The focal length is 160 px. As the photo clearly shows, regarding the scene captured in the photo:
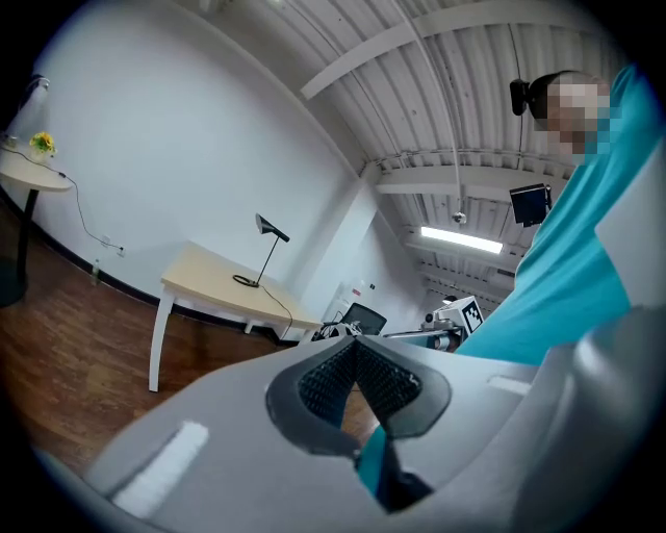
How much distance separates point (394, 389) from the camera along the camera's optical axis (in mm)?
60

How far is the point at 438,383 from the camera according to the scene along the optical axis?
45 mm

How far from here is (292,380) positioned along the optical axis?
56 millimetres

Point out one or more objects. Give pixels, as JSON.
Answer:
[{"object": "lamp", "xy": [269, 228]}]

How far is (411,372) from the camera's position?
0.06 m

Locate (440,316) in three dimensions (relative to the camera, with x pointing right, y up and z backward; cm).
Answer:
(21.4, -10.8, -27.4)

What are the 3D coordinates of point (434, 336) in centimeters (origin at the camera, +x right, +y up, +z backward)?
(17.9, -13.1, -24.0)

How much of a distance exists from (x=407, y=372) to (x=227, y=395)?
74 mm

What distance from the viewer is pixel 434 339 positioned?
9.36 inches

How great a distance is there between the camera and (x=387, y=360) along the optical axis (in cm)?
6.8

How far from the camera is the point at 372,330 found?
194.5cm

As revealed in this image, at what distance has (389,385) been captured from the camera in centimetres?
6.3
